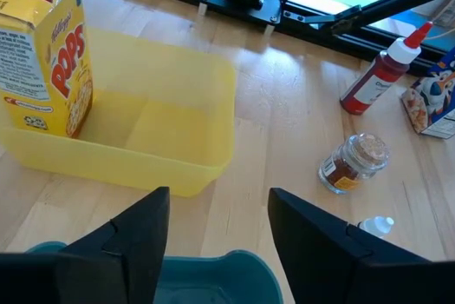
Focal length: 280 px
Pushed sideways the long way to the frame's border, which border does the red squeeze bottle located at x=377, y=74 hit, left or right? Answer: left
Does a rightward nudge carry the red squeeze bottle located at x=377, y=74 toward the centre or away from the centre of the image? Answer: away from the centre
